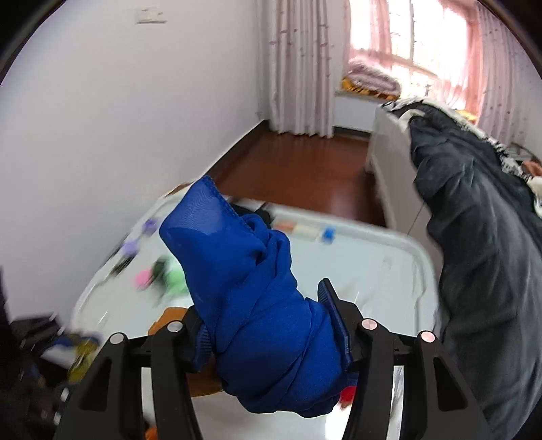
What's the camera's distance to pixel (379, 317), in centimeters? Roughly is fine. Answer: 28 cm
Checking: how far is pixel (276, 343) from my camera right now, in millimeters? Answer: 77 mm
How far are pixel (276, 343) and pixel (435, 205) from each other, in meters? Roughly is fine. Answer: 0.48 m
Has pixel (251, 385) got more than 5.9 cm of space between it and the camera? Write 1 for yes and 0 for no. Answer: 1
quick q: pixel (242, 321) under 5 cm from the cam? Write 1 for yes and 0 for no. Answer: 0
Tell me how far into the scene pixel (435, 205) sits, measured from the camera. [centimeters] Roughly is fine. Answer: 36 cm
